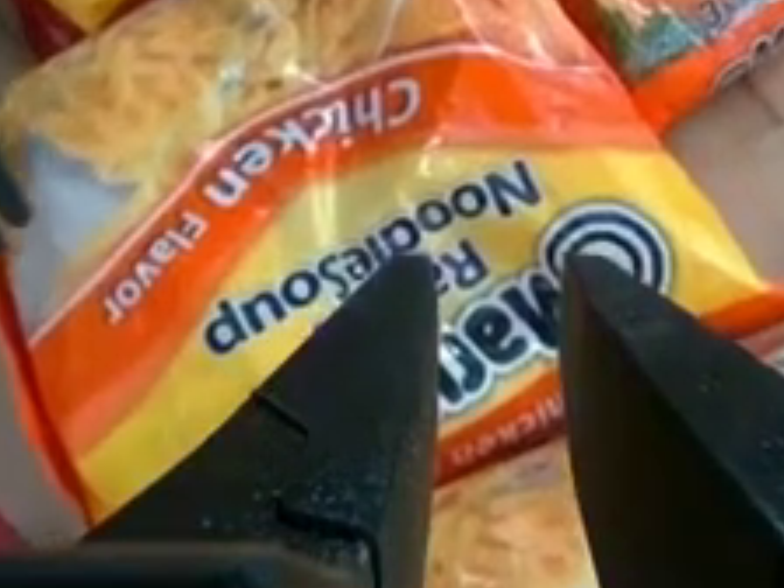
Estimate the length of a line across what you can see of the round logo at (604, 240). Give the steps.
True span ~ 2.1 cm
Edges: (545, 232), (670, 250)
Span in pixels = sqrt((670 - 545)**2 + (250 - 232)**2) = 126 px
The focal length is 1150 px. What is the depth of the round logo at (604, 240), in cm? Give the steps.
Depth = focal length * true span / span in pixels = 1150 * 2.1 / 126 = 19.2 cm
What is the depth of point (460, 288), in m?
0.194
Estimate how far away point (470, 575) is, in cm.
16.4
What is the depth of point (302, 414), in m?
0.073
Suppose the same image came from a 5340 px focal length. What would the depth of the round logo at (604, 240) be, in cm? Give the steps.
Depth = focal length * true span / span in pixels = 5340 * 2.1 / 126 = 89.0 cm
